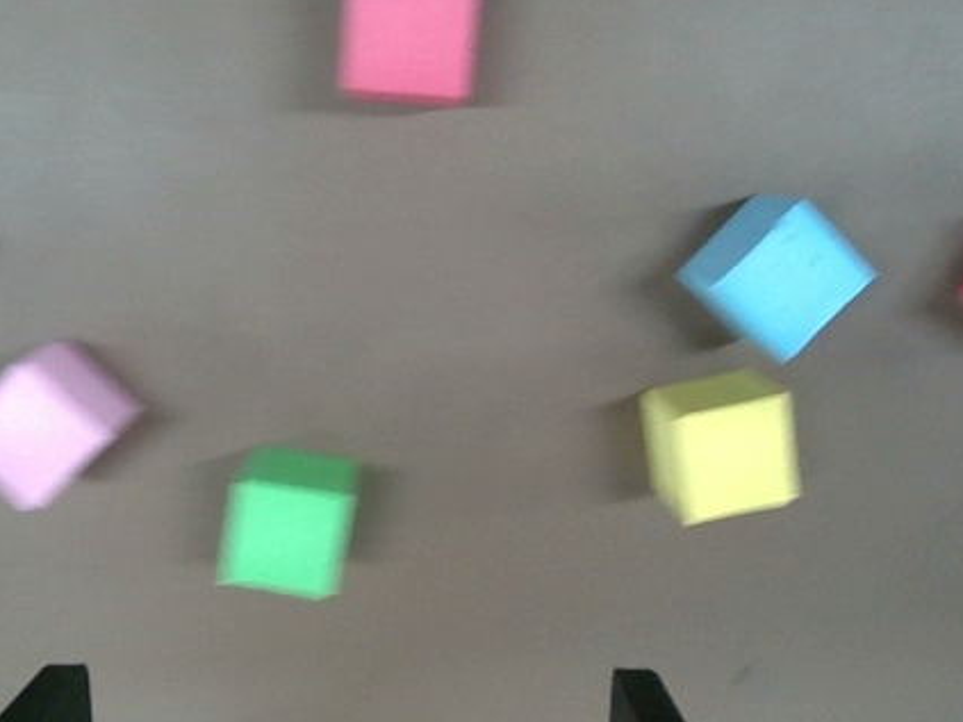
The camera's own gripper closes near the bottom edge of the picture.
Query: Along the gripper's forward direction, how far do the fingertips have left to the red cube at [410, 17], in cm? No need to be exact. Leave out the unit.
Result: 27
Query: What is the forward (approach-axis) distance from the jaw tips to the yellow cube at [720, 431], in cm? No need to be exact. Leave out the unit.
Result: 31
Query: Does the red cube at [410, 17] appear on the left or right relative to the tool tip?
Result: right
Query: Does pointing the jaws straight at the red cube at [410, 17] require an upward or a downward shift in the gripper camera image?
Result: up
